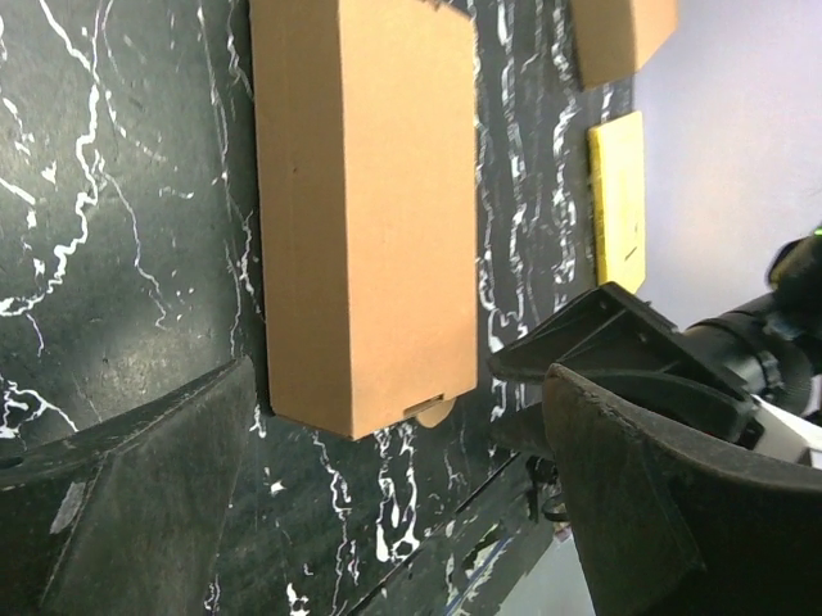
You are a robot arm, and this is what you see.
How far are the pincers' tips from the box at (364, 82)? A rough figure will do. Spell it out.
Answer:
One hundred ten millimetres
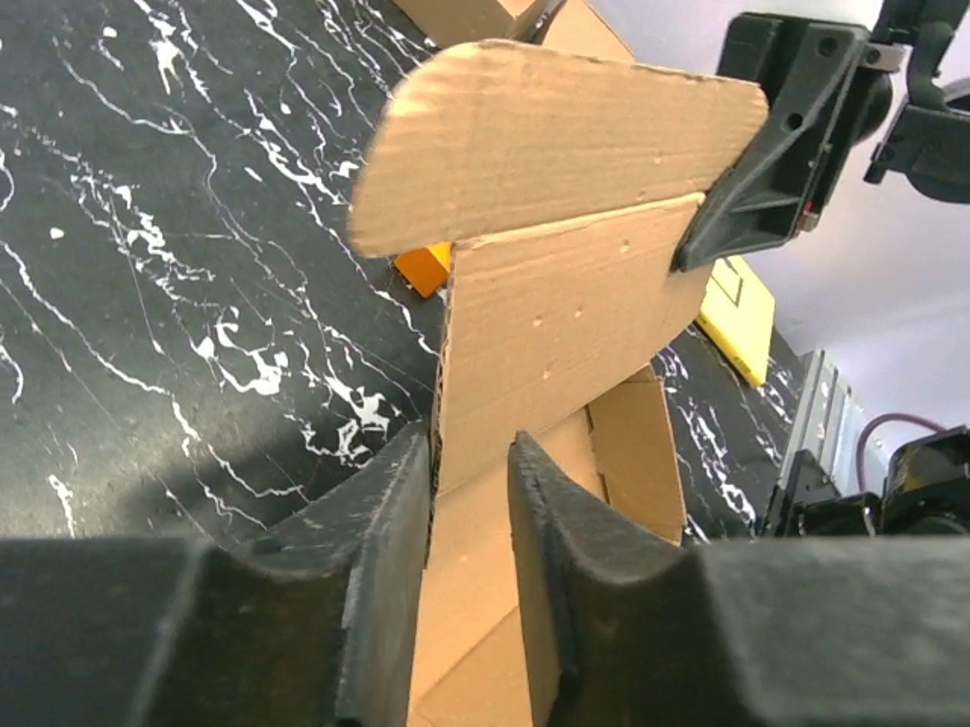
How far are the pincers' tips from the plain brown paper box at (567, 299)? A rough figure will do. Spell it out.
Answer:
Eighty-one millimetres
